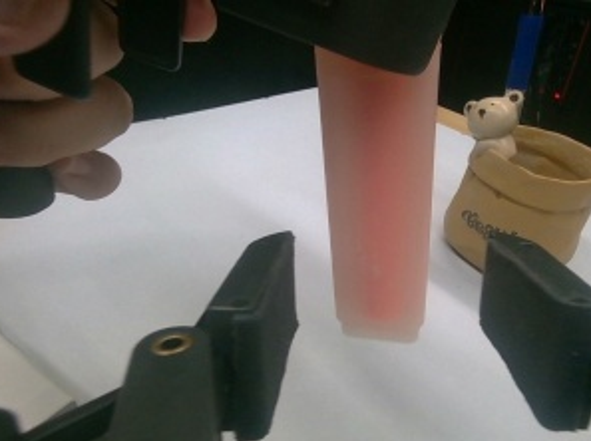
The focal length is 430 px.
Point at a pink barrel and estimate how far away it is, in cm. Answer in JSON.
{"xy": [377, 187], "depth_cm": 9.2}
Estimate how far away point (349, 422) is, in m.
0.19
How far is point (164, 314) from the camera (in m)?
0.23
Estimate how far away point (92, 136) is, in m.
0.13
